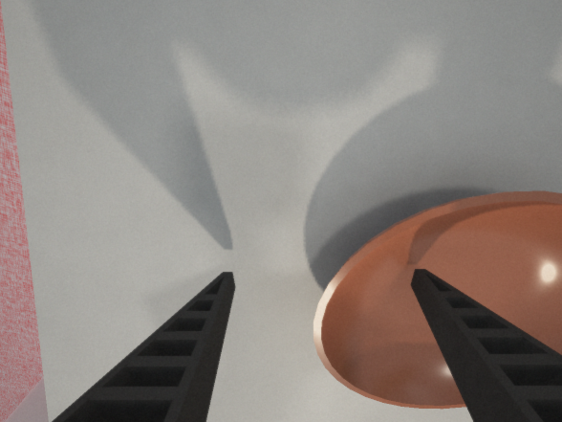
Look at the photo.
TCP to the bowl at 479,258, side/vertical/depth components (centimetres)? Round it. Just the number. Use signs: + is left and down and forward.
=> -6, -1, 1
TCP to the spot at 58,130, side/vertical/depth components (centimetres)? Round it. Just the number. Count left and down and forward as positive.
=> 9, -6, 1
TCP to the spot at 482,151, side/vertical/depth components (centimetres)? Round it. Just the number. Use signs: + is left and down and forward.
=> -5, -5, 1
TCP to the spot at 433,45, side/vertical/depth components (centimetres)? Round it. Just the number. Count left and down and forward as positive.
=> -3, -8, 1
